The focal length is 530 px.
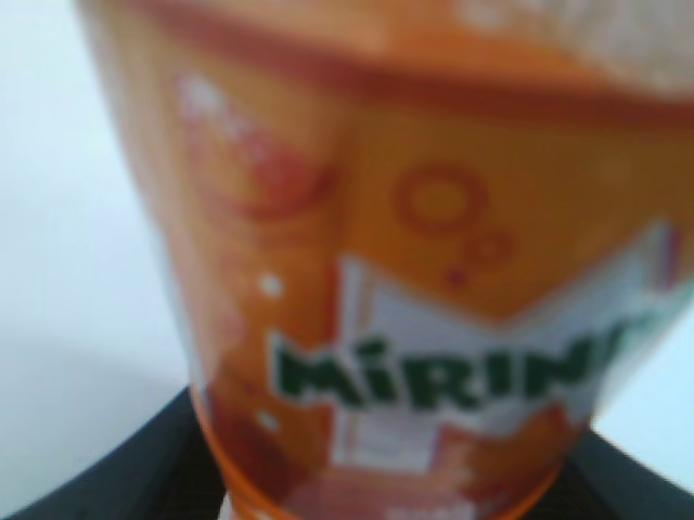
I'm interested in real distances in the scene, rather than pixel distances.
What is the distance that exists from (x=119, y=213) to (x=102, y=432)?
0.10 m

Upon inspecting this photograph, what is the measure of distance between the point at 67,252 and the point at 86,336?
0.04 meters

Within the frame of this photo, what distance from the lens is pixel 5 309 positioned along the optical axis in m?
0.19

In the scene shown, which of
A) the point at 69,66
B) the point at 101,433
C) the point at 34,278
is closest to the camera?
the point at 101,433

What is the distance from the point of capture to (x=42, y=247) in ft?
0.70

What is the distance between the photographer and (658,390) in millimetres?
190

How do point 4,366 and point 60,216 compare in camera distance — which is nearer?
point 4,366

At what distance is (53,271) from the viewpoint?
207 mm

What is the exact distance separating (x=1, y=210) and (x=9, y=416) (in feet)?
0.32

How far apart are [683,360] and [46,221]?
25.7cm

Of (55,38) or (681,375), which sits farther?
(55,38)

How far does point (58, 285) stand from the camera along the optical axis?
0.20m

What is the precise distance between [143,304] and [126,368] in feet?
0.09

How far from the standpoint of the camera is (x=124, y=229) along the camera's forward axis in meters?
0.23

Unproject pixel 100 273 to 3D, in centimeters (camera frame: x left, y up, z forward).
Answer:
(9.6, -1.2, 20.8)

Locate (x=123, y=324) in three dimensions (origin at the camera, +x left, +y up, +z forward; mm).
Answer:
(81, -30, 193)

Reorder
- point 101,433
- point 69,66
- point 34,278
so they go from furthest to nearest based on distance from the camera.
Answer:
point 69,66 → point 34,278 → point 101,433

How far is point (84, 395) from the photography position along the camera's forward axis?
0.17 metres

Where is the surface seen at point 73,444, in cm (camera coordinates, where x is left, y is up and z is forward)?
(8.3, -6.2, 16.4)

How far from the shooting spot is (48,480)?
15.7 cm

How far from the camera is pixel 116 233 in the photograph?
0.732 ft

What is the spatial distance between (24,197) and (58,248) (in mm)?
37
